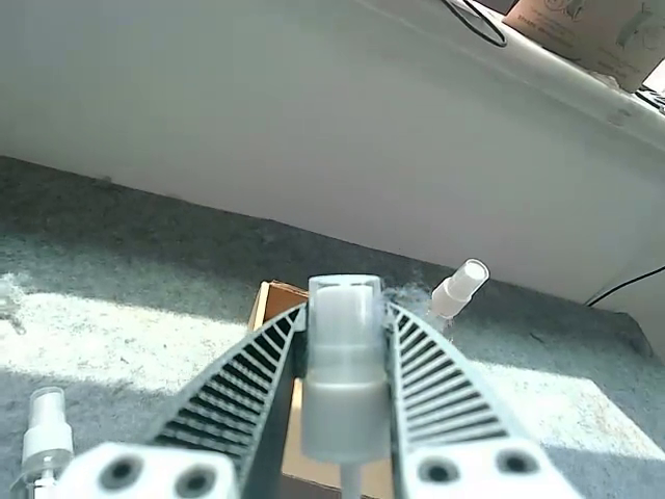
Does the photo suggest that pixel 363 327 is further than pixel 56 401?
No

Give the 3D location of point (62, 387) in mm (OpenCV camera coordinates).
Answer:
(-166, 85, 289)

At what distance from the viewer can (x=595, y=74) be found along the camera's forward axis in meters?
0.45

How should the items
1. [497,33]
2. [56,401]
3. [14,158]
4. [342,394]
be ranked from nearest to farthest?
[342,394] → [56,401] → [497,33] → [14,158]

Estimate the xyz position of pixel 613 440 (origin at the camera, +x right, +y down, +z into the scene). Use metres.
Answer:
(0.286, 0.195, 0.478)

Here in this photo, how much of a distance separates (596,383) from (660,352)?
1.138 ft

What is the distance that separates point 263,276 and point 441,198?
220 mm

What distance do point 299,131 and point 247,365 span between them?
14.42 inches

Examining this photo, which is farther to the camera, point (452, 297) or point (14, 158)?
point (14, 158)

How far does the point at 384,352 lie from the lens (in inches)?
4.85

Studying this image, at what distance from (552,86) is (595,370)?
0.35m

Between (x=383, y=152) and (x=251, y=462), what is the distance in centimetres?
42.0

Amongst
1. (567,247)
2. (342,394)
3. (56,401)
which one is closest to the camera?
(342,394)

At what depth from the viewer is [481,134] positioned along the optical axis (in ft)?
1.56

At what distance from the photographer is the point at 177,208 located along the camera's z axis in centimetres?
46.5

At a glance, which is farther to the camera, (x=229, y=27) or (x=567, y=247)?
(x=567, y=247)

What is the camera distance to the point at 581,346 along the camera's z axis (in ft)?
1.95

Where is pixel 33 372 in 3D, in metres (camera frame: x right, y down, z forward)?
(-0.183, 0.076, 0.288)

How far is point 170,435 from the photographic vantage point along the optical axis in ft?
0.28

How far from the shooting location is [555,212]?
0.56m

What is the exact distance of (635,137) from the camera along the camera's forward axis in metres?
0.49

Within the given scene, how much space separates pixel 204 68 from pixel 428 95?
202mm

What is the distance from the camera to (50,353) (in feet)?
0.98
